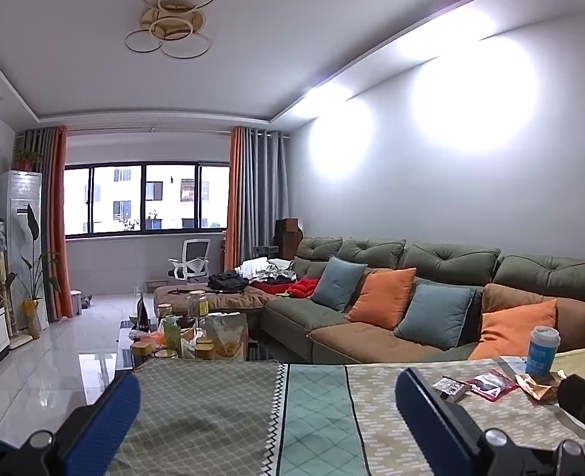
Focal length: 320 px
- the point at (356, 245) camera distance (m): 2.5
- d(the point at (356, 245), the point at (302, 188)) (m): 1.5
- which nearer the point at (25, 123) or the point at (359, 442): point at (359, 442)
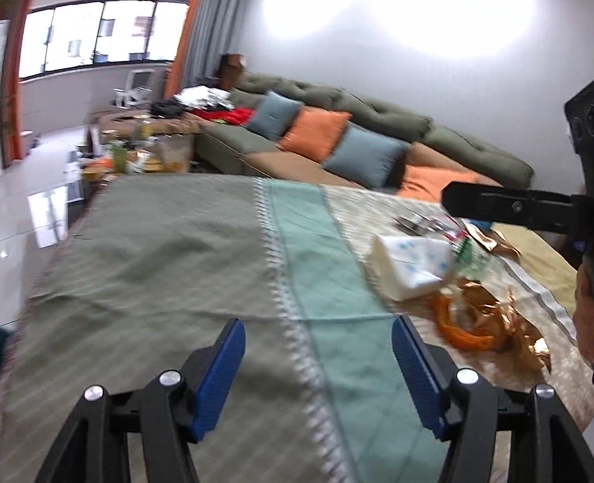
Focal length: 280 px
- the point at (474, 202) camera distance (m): 0.1
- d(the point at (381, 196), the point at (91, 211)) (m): 0.4
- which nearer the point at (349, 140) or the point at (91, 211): point at (91, 211)
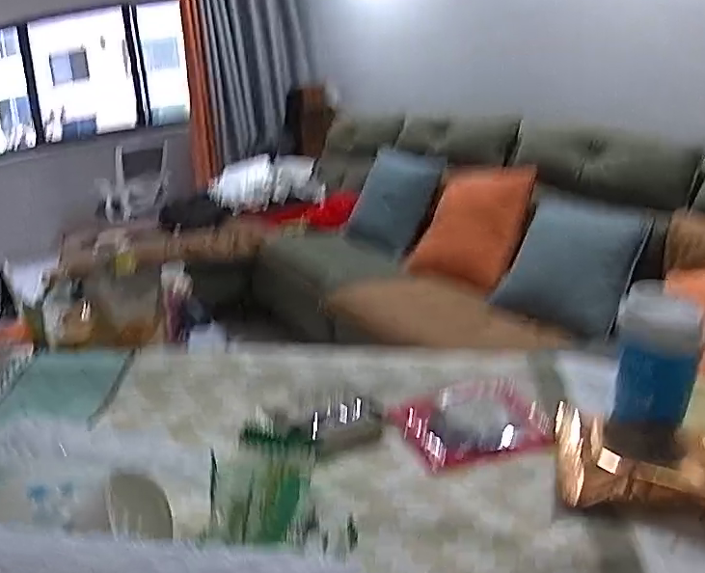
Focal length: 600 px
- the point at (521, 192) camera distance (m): 1.7
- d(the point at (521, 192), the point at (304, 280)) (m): 0.8
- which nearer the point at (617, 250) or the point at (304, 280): point at (617, 250)
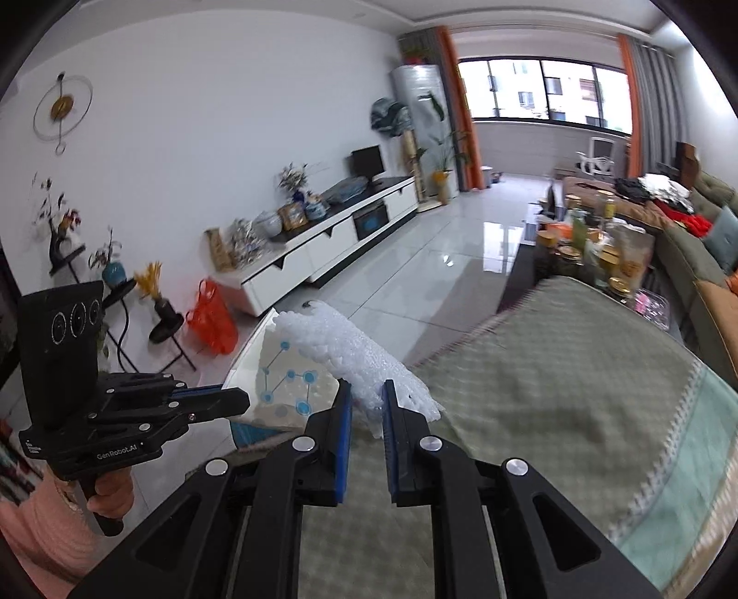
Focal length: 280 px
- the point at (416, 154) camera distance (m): 2.6
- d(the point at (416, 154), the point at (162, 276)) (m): 2.6
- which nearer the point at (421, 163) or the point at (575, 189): point at (575, 189)
